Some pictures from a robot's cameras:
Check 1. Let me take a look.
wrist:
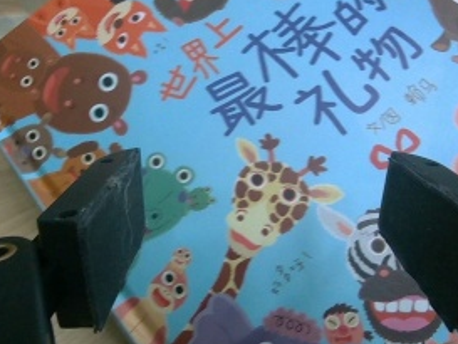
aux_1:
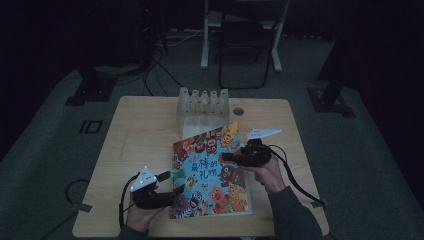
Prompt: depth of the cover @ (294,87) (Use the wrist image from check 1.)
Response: Around 171 millimetres

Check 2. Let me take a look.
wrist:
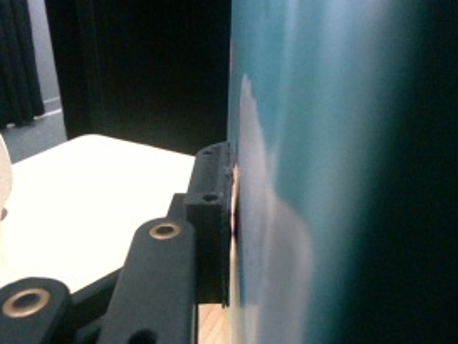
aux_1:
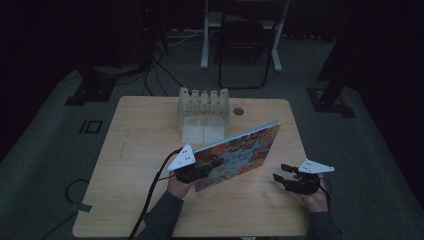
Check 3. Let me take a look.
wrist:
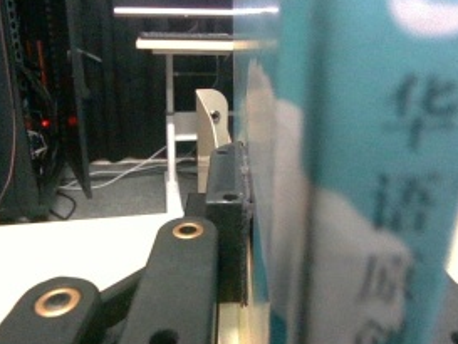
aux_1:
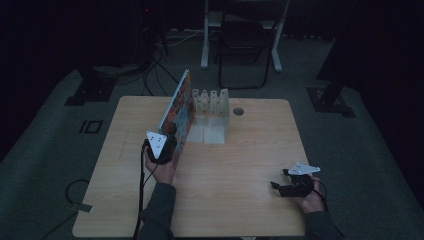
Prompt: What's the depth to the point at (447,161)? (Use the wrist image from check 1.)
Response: Around 164 millimetres

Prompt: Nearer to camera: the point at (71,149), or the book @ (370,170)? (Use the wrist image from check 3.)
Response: The book @ (370,170)

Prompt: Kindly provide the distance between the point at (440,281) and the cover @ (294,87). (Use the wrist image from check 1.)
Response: Around 120 millimetres

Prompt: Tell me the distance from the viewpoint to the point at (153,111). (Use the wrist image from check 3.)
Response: Around 1980 millimetres

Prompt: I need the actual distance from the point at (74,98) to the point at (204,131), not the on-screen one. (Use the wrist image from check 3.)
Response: Around 1298 millimetres

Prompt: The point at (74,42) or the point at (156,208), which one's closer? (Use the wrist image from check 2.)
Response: The point at (156,208)

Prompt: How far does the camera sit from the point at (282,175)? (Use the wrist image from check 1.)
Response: Around 162 millimetres

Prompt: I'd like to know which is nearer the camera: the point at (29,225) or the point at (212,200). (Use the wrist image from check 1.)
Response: The point at (212,200)

